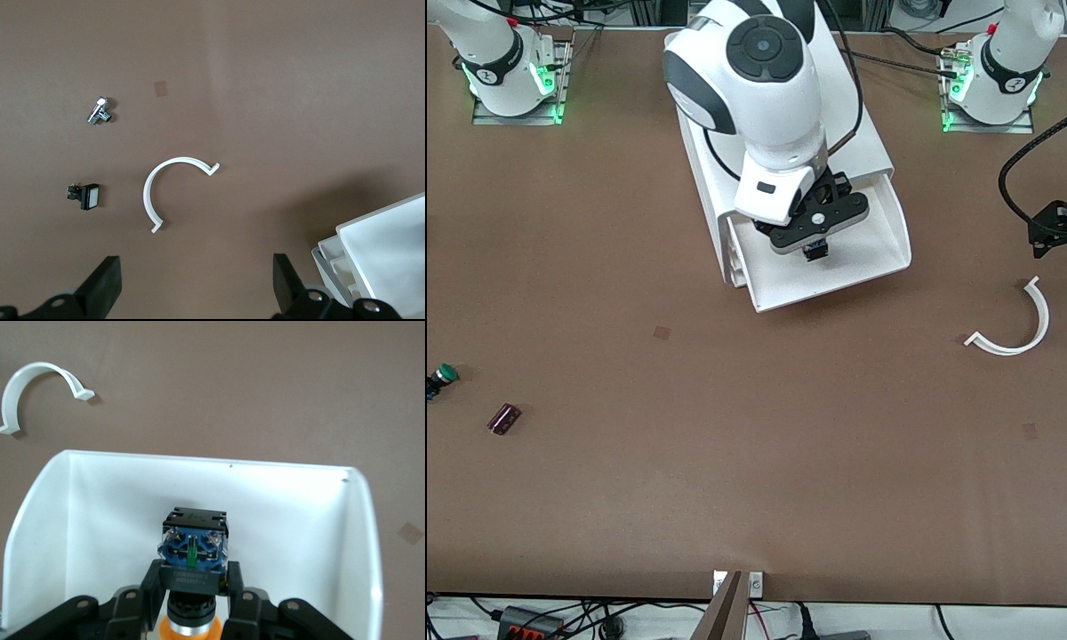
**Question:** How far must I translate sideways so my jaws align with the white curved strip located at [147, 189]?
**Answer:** The off-center distance of the white curved strip located at [147, 189] from the gripper centerline is 0.128 m left.

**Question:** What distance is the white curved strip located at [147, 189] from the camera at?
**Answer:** Looking through the camera, the white curved strip located at [147, 189] is about 0.531 m away.

